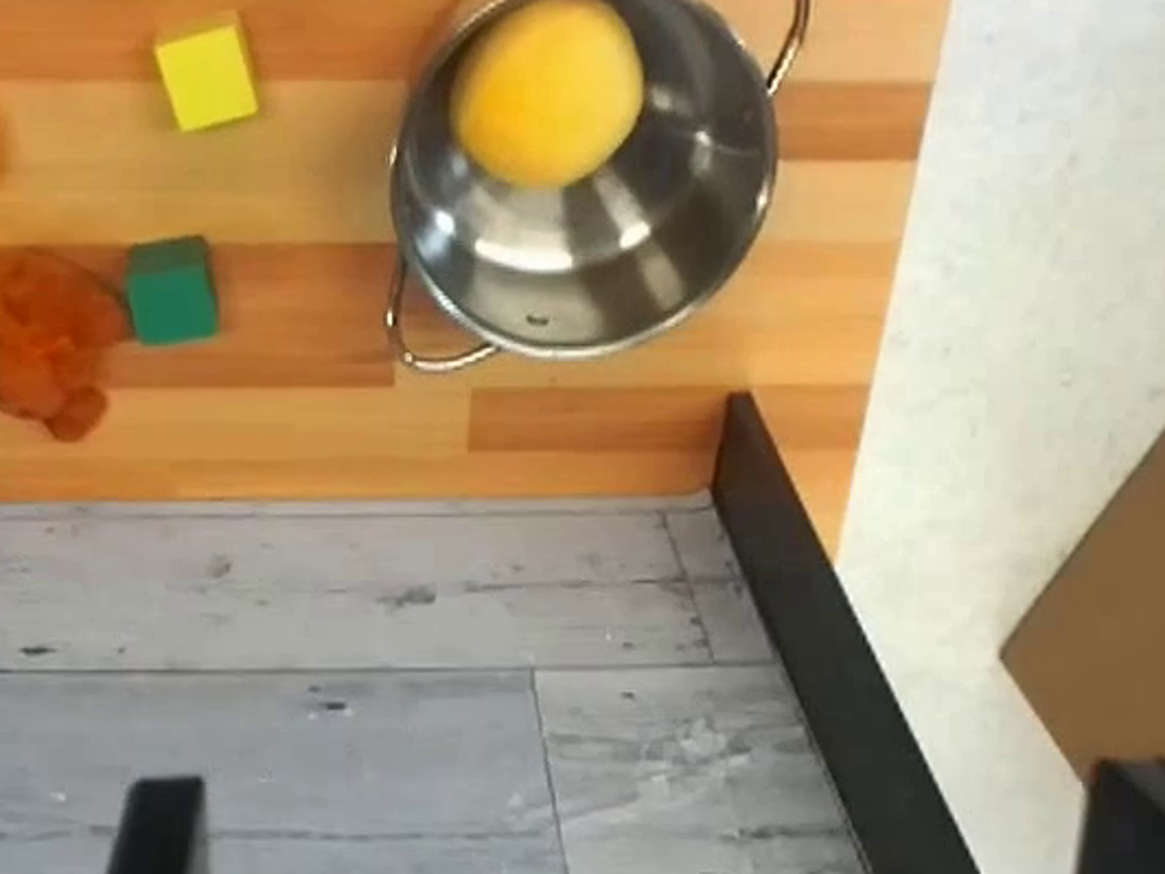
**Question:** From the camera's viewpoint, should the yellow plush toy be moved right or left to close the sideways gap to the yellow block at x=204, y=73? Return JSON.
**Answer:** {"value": "left"}

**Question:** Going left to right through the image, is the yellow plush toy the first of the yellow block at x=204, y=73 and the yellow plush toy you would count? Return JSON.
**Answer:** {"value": "no"}

